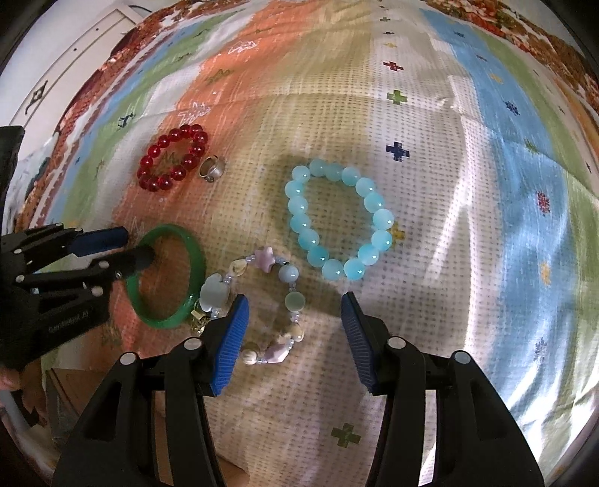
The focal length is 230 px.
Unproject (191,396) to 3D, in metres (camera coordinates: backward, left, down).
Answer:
(-0.051, 0.031, 0.044)

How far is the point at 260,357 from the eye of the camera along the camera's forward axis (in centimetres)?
11.6

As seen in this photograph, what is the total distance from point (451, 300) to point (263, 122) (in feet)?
0.593

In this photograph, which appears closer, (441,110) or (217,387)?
(217,387)

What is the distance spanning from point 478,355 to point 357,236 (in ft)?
0.346

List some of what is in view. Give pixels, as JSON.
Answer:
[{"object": "small silver ring", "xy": [213, 169]}, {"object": "charm bracelet", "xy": [264, 258]}, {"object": "turquoise bead bracelet", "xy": [299, 204]}, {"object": "red bead bracelet", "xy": [175, 133]}, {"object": "green bangle", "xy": [196, 258]}, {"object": "brown box", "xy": [74, 393]}]

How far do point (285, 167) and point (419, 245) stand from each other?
9.7 centimetres

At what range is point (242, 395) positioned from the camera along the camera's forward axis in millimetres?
109

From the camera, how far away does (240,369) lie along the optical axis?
11.5cm

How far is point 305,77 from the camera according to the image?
171 mm

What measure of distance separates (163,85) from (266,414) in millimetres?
387

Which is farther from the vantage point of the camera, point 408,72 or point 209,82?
point 209,82

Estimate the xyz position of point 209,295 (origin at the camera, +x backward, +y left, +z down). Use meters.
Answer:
(-0.125, 0.052, 0.029)

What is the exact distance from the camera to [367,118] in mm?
145

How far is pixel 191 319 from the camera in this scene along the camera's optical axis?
12.9 centimetres

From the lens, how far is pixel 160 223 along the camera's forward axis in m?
0.156

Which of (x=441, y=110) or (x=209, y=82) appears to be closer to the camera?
(x=441, y=110)

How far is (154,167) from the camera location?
0.176 metres
